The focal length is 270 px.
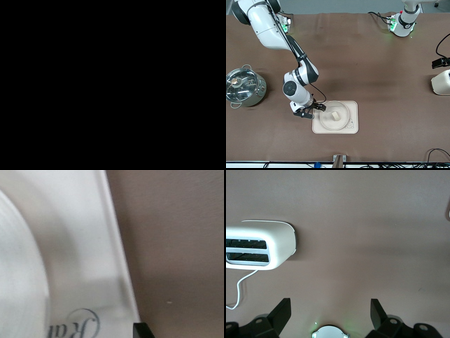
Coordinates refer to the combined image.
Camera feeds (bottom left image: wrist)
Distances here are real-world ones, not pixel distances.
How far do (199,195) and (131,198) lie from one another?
0.142 feet

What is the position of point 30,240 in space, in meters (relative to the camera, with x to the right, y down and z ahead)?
(-0.060, -0.009, 0.195)

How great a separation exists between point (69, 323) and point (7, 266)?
0.064 meters

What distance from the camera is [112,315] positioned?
20.0 centimetres

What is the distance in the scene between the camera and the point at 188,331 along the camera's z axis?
0.654ft

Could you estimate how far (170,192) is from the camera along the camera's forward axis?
0.606 feet

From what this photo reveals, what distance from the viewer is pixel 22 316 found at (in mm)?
205

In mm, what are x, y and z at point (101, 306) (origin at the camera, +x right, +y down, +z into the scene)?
(-8, 37, 199)

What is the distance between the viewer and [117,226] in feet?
0.609

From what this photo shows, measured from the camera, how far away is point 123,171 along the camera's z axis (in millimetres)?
185

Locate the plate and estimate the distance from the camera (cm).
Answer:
(0, 270), 20.0 cm

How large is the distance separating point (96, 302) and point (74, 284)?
20 mm

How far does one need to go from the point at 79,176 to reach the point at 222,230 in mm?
101

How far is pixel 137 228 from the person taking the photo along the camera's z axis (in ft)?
0.626

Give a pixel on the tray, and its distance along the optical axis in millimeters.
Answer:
(84, 237), 192 millimeters

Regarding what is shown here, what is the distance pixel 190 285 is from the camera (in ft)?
0.636
